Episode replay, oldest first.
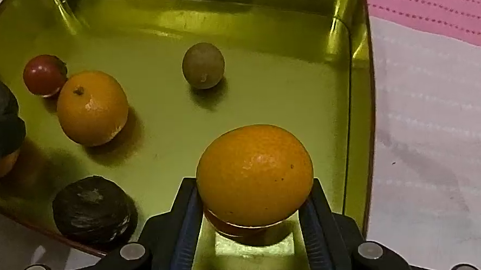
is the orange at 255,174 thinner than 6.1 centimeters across Yes
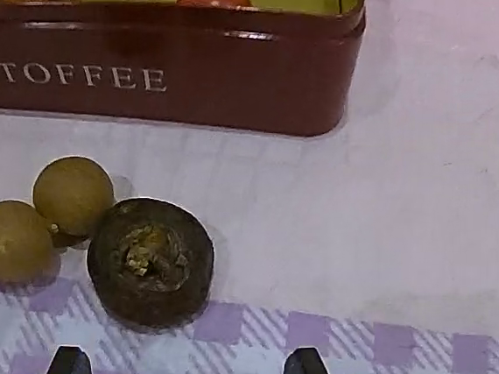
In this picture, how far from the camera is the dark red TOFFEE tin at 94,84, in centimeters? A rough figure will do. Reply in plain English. Approximately 18 centimeters.
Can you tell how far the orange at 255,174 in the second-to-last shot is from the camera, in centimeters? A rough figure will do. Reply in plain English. Depth: 10 centimeters.
